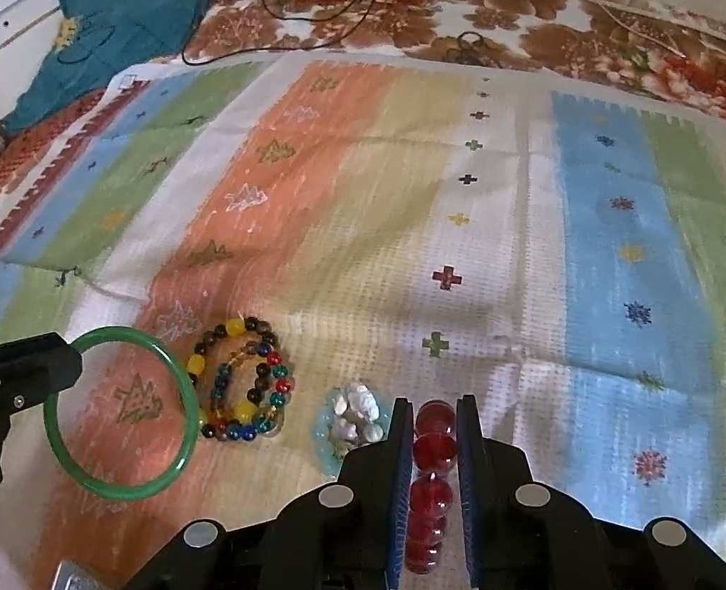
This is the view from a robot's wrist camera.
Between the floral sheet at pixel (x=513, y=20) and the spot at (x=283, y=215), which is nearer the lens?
the spot at (x=283, y=215)
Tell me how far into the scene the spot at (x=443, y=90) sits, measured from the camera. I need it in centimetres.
about 47.5 centimetres
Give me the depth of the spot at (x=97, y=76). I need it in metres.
about 0.632 metres
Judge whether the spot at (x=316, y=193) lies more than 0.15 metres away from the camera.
yes
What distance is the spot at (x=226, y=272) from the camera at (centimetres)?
about 33.0 centimetres
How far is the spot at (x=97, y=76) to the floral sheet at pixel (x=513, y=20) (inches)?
about 29.0 inches
